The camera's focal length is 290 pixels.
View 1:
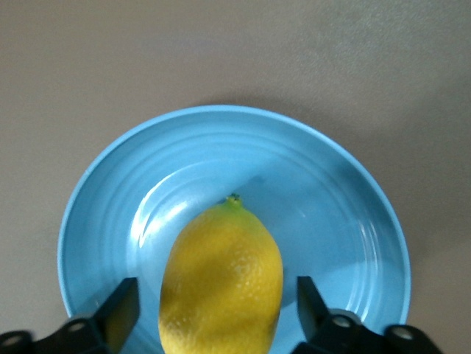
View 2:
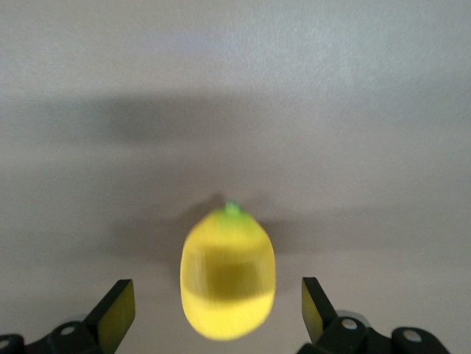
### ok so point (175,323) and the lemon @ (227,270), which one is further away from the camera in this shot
Point (175,323) is further.

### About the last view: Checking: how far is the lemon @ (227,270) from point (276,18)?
Straight line: 14.5cm.

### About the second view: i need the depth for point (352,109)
Roughly 17.9cm.

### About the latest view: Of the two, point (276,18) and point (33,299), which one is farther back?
It would be point (33,299).

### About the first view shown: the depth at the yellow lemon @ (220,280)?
Its depth is about 12.5cm.

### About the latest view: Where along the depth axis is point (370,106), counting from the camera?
17.8cm, roughly.

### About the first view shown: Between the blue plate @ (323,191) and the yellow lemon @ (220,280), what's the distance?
Close to 7.1cm.

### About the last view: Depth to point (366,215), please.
20.1cm, roughly.

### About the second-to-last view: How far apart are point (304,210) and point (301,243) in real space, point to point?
It comes to 2.0cm.

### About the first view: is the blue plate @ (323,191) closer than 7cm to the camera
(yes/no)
No

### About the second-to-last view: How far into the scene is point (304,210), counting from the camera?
Looks like 15.9cm.

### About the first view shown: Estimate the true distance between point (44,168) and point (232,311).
Straight line: 15.6cm.

